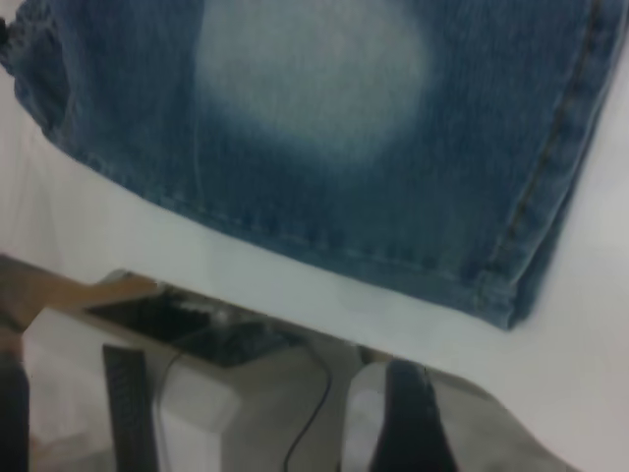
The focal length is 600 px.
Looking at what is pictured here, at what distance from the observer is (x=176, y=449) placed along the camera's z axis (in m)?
1.098

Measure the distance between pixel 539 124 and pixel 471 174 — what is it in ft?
0.126

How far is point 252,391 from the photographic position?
3.487 ft

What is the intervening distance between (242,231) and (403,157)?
0.121 meters

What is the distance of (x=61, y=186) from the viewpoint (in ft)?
1.764

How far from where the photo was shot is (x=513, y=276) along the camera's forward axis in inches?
11.17

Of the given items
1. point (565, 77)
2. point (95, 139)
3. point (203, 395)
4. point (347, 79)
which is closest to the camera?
point (565, 77)

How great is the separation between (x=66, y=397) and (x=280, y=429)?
554 mm

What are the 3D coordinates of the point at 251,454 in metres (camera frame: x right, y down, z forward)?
(-0.104, 0.382, 1.075)

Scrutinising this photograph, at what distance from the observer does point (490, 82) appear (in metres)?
0.291

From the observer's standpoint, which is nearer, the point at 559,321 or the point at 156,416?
the point at 559,321

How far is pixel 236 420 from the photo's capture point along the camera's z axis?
1035mm

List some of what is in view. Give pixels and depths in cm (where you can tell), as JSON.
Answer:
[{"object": "dark cable", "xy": [315, 412]}, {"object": "pale cabinet", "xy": [197, 412], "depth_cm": 107.2}]

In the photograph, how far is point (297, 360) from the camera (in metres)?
1.197

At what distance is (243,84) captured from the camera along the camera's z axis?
386 mm

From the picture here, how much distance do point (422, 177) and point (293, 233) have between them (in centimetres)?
8.8

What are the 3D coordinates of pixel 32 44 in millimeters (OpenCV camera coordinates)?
(-224, -160, 490)

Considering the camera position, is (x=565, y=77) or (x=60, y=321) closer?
(x=565, y=77)
